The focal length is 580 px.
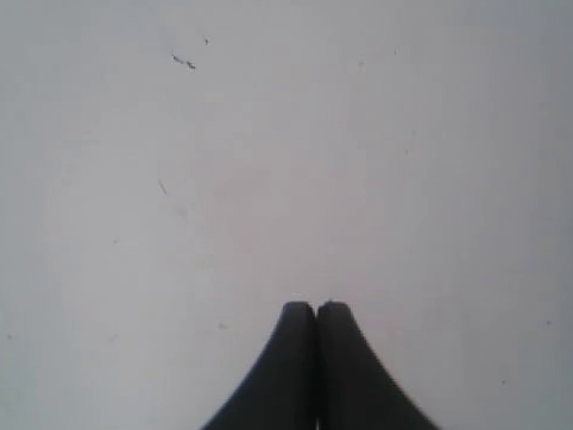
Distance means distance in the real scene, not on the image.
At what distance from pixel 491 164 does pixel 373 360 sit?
24.4 centimetres

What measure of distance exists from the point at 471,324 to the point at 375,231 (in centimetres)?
6.8

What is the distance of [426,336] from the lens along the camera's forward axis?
0.300 meters

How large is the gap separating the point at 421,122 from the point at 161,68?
0.148 meters

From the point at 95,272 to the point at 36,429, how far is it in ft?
0.265

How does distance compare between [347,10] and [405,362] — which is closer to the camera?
[405,362]

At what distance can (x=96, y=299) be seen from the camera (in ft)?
1.023

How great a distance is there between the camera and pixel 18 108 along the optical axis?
329mm

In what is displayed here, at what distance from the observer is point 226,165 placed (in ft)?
1.046

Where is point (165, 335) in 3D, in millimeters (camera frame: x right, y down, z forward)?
(-62, 62, 307)

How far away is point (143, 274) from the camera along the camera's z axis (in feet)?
1.026

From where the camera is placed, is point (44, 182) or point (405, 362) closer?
point (405, 362)

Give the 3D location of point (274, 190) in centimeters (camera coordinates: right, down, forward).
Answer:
(-0.7, -1.3, 31.6)

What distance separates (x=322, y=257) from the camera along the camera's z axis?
309 mm

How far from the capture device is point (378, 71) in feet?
1.056

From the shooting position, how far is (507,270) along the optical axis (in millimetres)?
303

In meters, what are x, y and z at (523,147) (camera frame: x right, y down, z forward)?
(0.128, -0.036, 0.312)

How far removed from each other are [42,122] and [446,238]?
22.9 centimetres

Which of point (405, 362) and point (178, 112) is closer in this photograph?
point (405, 362)

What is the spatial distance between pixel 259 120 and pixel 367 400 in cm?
25.4

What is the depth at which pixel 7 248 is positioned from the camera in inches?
12.53
